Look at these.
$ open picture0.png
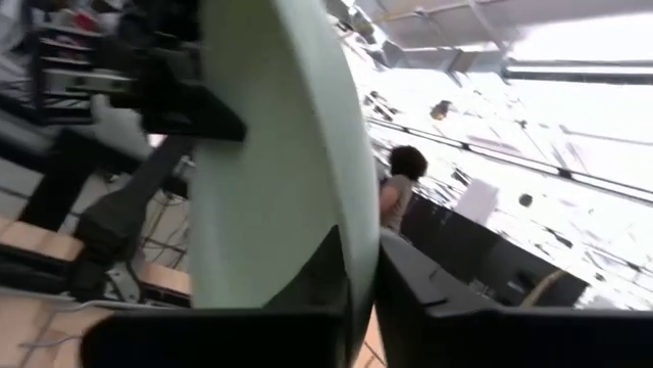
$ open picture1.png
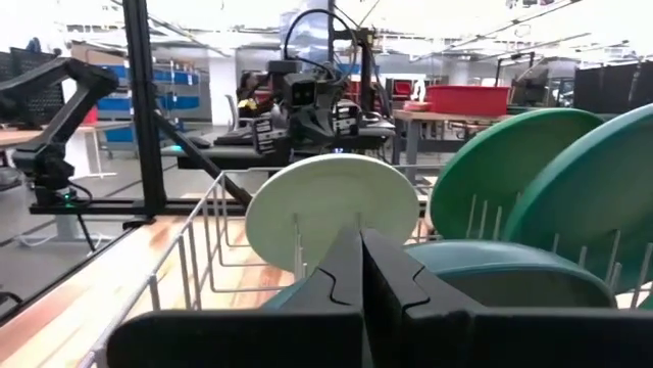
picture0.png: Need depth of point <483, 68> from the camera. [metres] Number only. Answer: 3.185
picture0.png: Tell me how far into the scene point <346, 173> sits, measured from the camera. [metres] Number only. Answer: 0.076
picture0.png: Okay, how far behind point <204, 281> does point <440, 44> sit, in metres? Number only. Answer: 3.394
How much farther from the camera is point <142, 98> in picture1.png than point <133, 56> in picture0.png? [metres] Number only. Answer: 0.472
